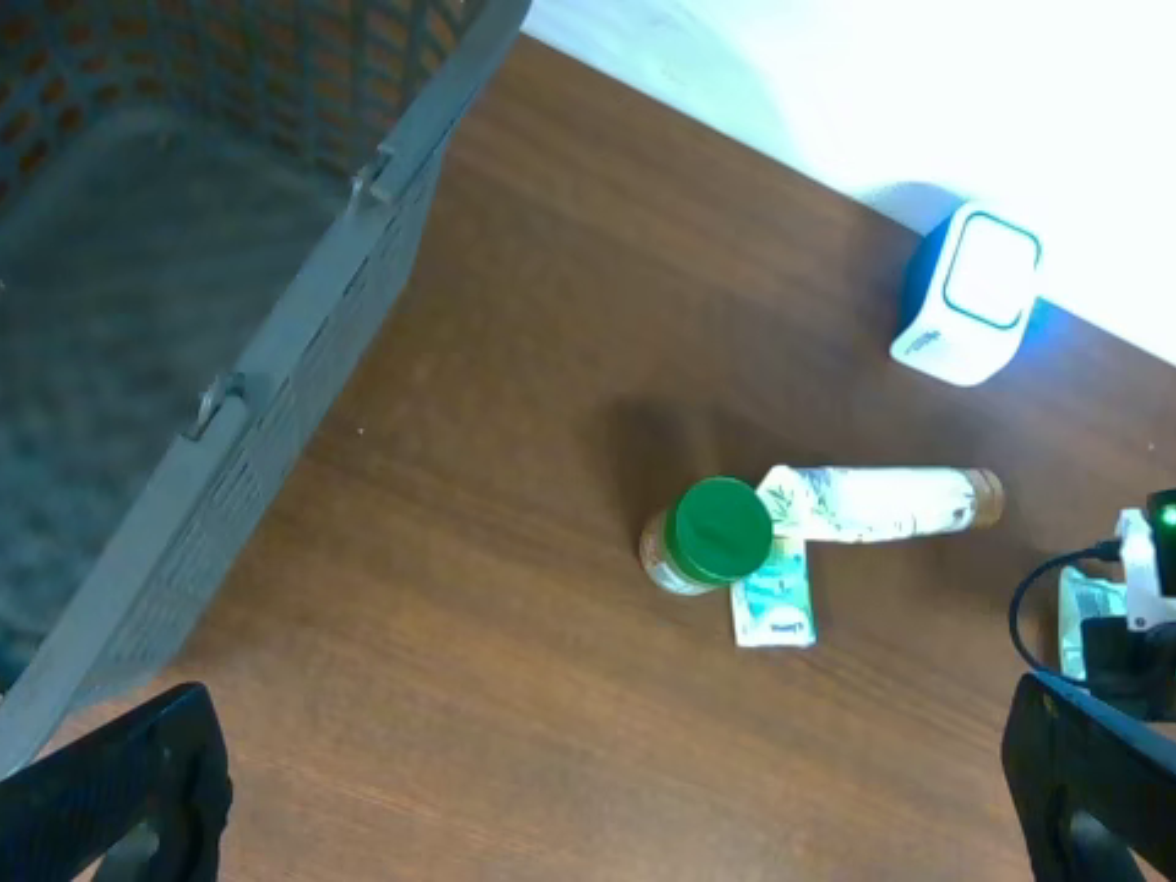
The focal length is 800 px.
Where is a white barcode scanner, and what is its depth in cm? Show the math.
Position in the image: (968, 297)
Opposite edges: (939, 376), (996, 214)
Size in pixels = √((996 - 939)² + (376 - 214)²) = 172 px
Actual size ≈ 13.7 cm
Distance from the camera = focal length · actual size / size in pixels = 800 · 13.7 / 172 = 63.7 cm
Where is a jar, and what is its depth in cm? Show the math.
Position in the image: (706, 537)
Opposite edges: (680, 500), (734, 582)
Size in pixels = √((734 - 680)² + (582 - 500)²) = 98 px
Actual size ≈ 6.1 cm
Distance from the camera = focal length · actual size / size in pixels = 800 · 6.1 / 98 = 49.8 cm
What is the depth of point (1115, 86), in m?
0.567
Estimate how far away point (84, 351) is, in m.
0.503
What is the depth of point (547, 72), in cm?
67.9
